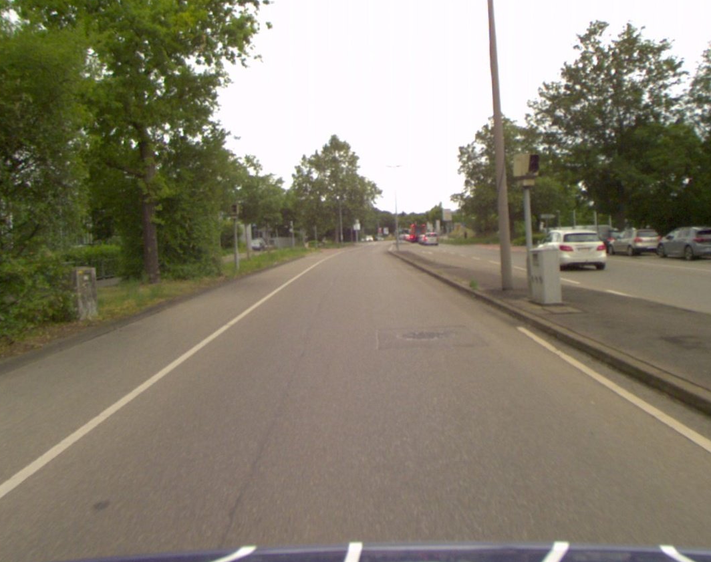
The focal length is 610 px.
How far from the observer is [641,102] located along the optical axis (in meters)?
38.0

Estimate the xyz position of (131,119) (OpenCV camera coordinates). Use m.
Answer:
(-6.55, -4.74, 17.51)

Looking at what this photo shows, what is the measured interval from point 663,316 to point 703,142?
39.1 meters

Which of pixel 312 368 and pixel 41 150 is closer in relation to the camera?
pixel 312 368

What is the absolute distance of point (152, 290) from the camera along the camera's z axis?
17637mm

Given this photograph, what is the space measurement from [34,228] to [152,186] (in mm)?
8467

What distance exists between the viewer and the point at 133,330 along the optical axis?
11566 millimetres

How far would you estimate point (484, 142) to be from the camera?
3099 inches

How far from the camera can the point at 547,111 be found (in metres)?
40.8

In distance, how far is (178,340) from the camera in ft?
34.0

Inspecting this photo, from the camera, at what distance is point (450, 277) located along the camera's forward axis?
835 inches

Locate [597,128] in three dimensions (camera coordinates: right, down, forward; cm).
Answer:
(1739, -1101, 4309)

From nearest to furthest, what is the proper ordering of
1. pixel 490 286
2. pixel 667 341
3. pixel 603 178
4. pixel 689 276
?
pixel 667 341 < pixel 490 286 < pixel 689 276 < pixel 603 178

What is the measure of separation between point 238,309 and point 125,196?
26.0 ft

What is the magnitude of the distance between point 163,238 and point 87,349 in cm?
1062

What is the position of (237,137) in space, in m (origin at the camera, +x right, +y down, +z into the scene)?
(-4.18, -5.11, 21.17)

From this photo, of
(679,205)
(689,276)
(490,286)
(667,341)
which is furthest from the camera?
(679,205)

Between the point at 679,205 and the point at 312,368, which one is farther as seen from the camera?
the point at 679,205

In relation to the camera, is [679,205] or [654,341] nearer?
[654,341]

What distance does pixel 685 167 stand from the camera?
125ft

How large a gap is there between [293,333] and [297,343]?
105cm

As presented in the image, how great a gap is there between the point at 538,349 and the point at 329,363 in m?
3.10

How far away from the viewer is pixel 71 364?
8.63 m
